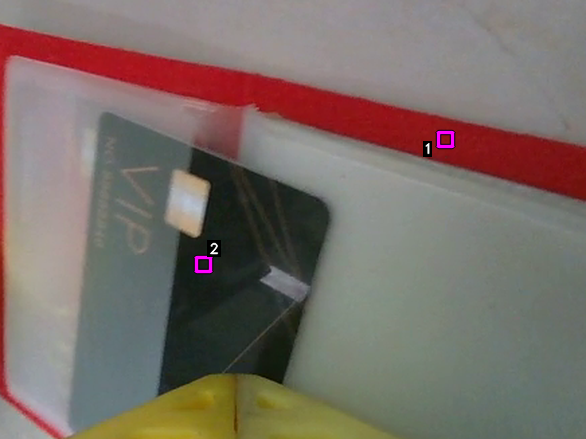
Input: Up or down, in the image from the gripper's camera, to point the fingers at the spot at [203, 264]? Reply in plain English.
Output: Up from the camera's view.
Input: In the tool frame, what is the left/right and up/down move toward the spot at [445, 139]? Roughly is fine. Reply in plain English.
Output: 31 mm to the right and 47 mm up, roughly.
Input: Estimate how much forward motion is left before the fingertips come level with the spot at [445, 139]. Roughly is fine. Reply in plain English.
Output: That'd be 5 mm.
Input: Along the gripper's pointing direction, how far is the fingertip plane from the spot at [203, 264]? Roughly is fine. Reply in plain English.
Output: About 22 mm.
